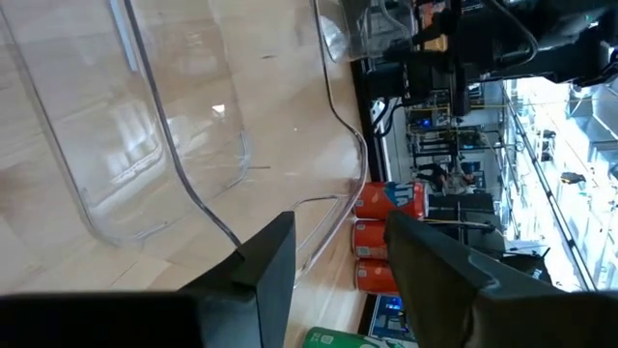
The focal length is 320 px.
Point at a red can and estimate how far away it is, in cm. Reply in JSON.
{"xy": [384, 197], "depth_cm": 51.6}
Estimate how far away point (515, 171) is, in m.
4.101
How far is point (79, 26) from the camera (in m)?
0.164
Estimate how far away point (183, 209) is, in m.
0.222
